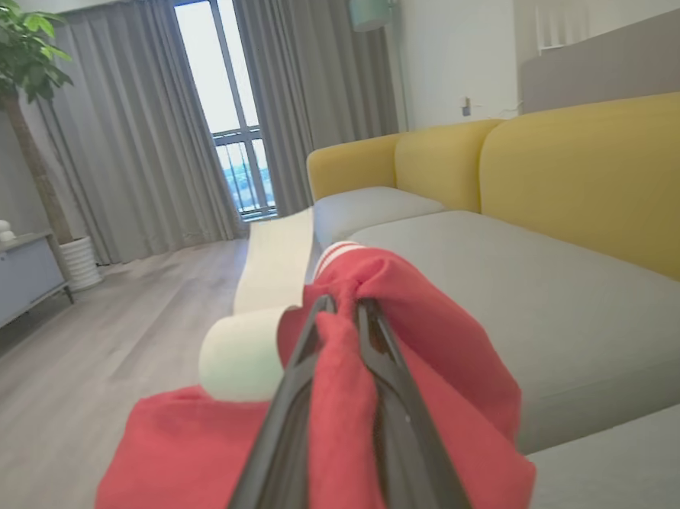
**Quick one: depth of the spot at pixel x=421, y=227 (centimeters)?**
131.9 centimeters.

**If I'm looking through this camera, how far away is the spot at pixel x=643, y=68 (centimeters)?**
107.7 centimeters.

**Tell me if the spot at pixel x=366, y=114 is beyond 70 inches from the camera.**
Yes.

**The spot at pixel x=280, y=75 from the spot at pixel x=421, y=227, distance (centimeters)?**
258.9 centimeters.

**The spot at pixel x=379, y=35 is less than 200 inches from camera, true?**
Yes.

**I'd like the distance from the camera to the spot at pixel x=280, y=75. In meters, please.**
3.309 meters.

